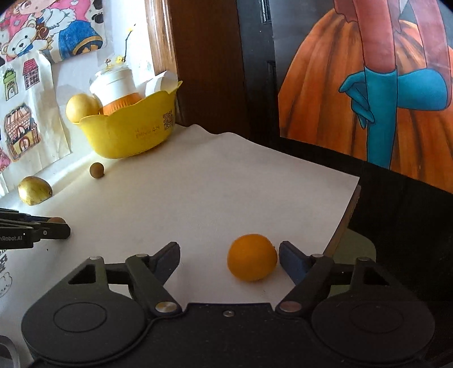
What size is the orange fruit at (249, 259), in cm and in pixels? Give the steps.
Real size ~ 3.5 cm
Endpoints: (231, 273), (271, 243)
Size in pixels = sqrt((271 - 231)**2 + (273 - 243)**2) = 50 px
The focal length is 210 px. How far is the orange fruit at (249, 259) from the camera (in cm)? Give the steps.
Depth = focal length * real size / size in pixels = 210 * 3.5 / 50 = 14.7 cm
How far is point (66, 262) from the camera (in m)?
0.166
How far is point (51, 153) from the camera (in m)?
0.331
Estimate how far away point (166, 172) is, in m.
0.284
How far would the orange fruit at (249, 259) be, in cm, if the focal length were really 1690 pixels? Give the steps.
Depth = focal length * real size / size in pixels = 1690 * 3.5 / 50 = 118.3 cm
